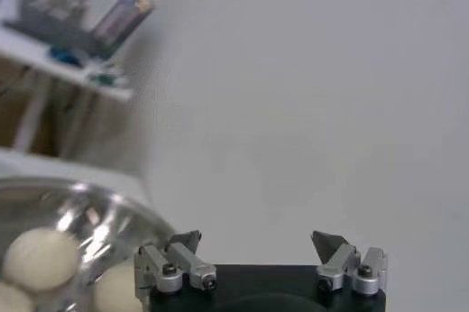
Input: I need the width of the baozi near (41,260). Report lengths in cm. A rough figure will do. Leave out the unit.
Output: 8
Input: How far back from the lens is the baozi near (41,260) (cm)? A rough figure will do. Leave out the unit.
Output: 33
